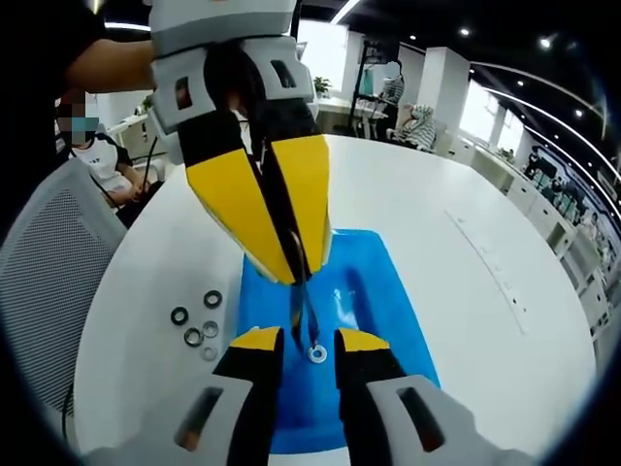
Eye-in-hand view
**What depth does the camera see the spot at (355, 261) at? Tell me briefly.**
In this image, the depth of the spot at (355, 261) is roughly 0.208 metres.

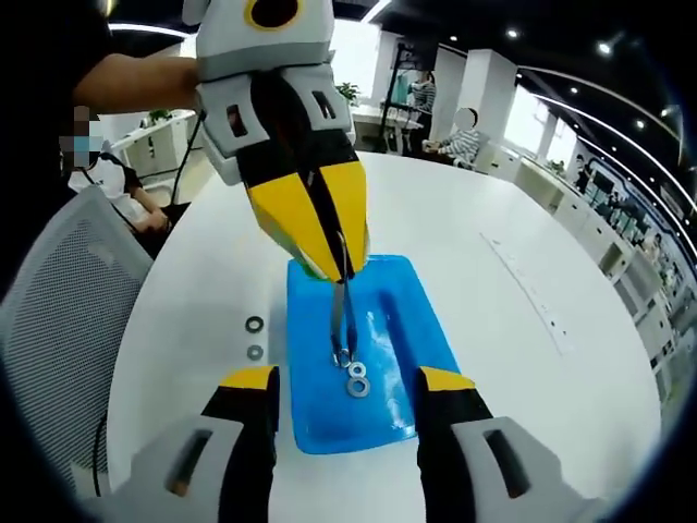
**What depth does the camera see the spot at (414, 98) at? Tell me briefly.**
In this image, the depth of the spot at (414, 98) is roughly 1.500 metres.

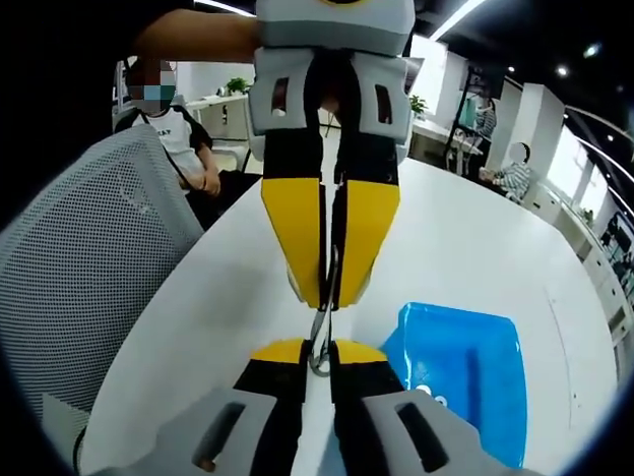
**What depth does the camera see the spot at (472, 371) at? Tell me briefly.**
In this image, the depth of the spot at (472, 371) is roughly 0.131 metres.

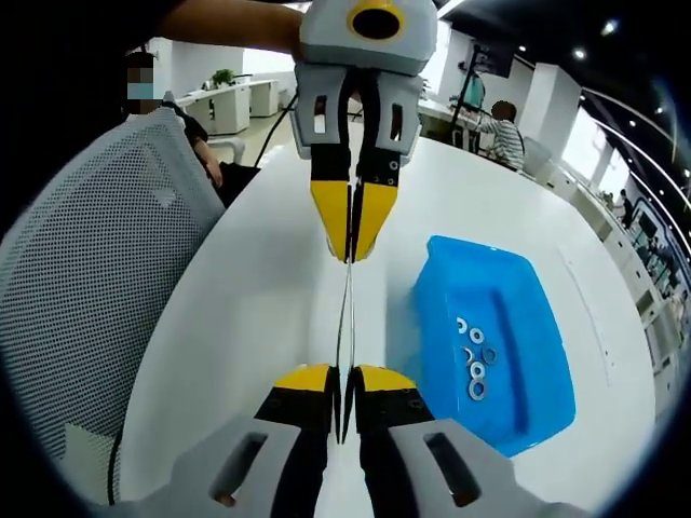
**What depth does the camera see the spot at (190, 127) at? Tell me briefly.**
In this image, the depth of the spot at (190, 127) is roughly 0.626 metres.

